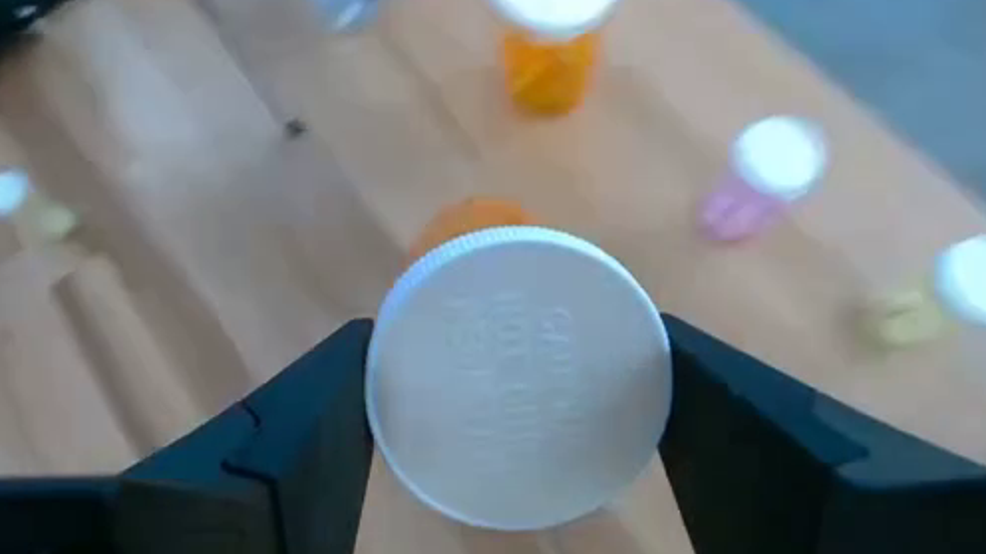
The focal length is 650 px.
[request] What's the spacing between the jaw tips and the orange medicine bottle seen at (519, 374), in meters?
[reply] 0.022 m
